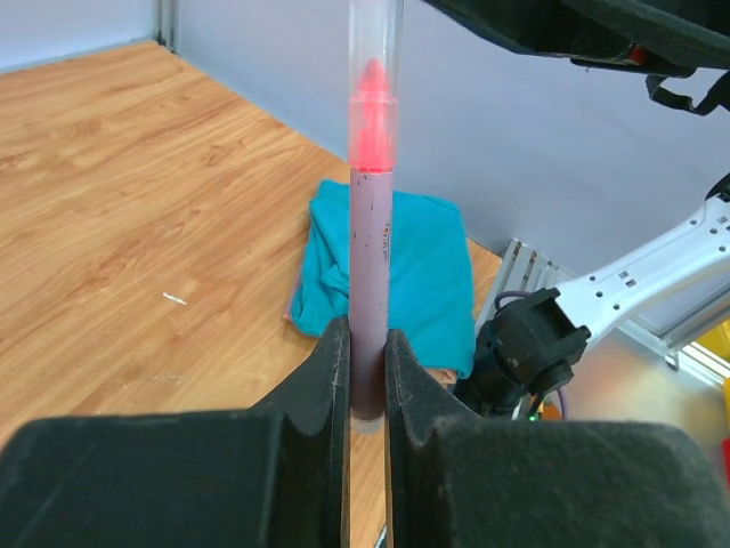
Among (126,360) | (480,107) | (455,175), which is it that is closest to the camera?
(126,360)

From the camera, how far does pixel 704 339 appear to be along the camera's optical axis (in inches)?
30.77

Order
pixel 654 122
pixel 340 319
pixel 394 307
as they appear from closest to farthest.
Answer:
pixel 340 319, pixel 394 307, pixel 654 122

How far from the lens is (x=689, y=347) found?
0.716 metres

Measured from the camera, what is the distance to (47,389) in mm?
367

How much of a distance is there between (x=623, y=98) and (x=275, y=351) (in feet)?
1.746

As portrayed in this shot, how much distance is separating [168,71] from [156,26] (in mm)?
146

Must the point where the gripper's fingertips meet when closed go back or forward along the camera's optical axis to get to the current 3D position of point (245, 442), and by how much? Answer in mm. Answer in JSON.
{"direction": "back", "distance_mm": 111}

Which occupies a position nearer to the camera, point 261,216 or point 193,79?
point 261,216

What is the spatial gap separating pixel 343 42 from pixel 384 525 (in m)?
0.654

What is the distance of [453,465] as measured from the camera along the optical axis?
0.035m

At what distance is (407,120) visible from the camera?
27.91 inches

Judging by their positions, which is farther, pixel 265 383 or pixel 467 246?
pixel 467 246

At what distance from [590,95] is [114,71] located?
2.274 ft

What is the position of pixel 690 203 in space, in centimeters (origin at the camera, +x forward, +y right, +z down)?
(60.3, 43.6, -10.2)

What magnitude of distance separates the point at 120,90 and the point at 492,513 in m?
0.783

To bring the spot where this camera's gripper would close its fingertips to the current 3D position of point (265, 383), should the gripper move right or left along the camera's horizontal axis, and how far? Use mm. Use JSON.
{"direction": "left", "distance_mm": 104}

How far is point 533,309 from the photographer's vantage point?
42.2cm

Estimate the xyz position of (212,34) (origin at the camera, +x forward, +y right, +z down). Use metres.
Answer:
(0.780, -0.282, -0.430)

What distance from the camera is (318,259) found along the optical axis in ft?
1.734

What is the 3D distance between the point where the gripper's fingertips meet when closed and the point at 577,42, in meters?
0.126

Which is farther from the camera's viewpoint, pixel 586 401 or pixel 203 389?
pixel 586 401

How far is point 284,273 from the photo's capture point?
535mm

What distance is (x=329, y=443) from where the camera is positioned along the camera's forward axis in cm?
7.3

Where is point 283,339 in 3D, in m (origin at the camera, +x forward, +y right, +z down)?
(0.476, -0.095, 0.066)

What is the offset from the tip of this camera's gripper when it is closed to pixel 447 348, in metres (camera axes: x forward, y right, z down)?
(0.343, 0.084, 0.059)

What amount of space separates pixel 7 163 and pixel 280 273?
32.9 centimetres
